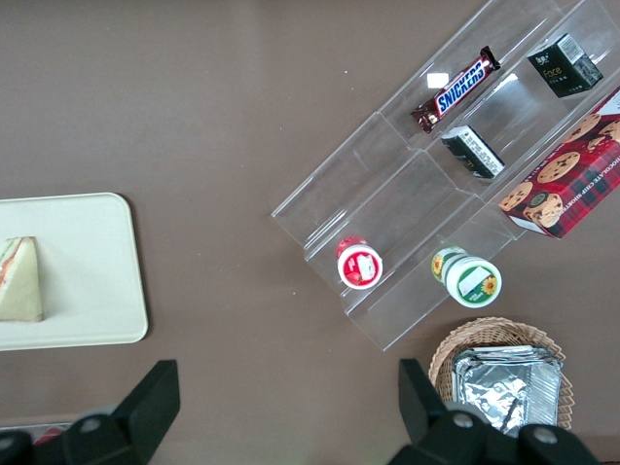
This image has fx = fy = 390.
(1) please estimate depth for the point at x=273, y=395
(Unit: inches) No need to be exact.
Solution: 27
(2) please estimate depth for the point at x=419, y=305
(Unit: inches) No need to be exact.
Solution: 23
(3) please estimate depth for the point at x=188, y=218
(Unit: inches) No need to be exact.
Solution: 25
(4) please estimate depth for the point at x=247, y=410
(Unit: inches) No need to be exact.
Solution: 27
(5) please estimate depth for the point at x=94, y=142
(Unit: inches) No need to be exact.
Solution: 24
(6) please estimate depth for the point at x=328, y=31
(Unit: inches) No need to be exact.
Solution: 22
